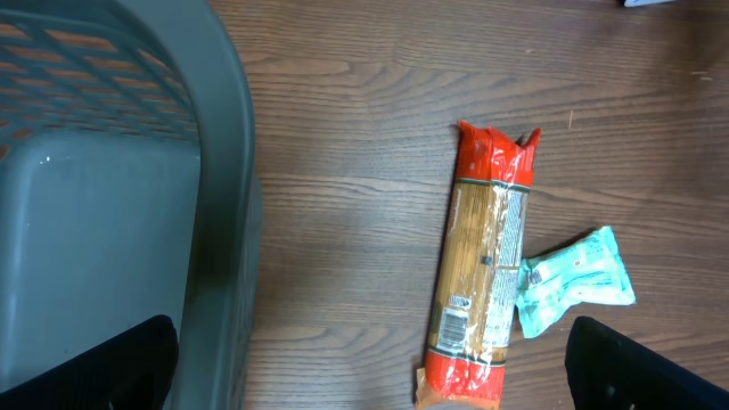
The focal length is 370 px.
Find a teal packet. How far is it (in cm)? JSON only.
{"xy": [578, 275], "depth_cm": 38.7}
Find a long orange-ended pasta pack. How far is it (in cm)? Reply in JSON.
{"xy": [461, 375], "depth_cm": 37.8}
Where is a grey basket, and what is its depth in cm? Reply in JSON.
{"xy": [132, 215], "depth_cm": 36.2}
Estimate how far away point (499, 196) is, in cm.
36.8
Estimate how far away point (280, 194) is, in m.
0.391
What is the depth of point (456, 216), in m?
0.388
